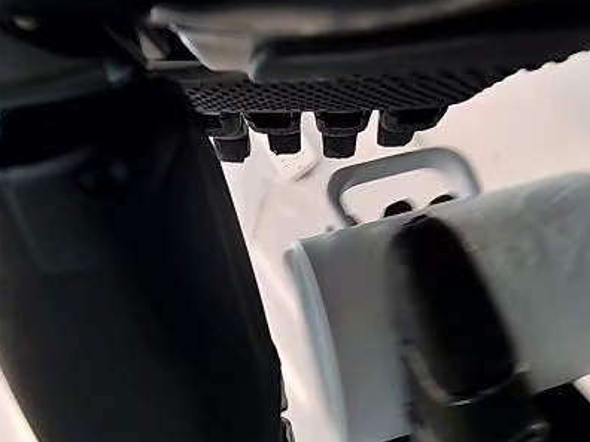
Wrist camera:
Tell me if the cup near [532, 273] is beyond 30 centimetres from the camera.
No.

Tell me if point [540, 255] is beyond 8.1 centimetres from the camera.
Yes.

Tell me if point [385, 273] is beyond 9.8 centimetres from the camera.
Yes.

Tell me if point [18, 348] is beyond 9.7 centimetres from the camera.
No.

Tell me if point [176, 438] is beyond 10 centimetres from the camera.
No.

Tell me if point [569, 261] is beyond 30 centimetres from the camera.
No.

